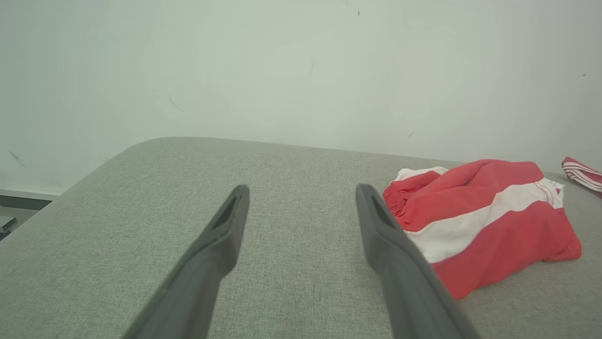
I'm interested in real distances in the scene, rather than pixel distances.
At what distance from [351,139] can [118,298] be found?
58.4cm

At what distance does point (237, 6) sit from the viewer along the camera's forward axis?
0.562 meters

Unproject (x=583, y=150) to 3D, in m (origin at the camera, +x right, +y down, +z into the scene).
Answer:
(0.782, -0.054, 0.701)

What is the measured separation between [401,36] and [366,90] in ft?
0.431

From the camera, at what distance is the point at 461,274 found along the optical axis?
220 millimetres

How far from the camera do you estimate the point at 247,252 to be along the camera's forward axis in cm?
25.6

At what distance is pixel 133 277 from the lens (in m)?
0.224

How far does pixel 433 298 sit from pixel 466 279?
0.669ft

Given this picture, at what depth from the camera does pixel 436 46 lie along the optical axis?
596mm

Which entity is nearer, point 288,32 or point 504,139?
point 288,32

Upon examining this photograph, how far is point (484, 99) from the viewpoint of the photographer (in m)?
0.645

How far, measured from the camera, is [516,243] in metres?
0.250

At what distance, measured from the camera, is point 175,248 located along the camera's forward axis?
10.00 inches

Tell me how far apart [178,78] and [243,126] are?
182mm

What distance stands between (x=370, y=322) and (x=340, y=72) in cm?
53.8

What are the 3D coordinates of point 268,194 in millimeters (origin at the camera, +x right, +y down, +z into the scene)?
(-41, 33, 339)

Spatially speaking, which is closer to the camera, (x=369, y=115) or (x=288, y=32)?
(x=288, y=32)

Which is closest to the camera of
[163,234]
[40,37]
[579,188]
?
[163,234]

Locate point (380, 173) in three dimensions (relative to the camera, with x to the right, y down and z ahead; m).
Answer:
(0.126, 0.006, 0.422)

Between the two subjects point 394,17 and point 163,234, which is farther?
point 394,17

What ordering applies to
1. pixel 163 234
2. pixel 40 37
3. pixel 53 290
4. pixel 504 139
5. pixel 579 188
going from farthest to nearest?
pixel 504 139, pixel 40 37, pixel 579 188, pixel 163 234, pixel 53 290

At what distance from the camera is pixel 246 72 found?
0.616 metres

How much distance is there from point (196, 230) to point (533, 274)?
0.356m
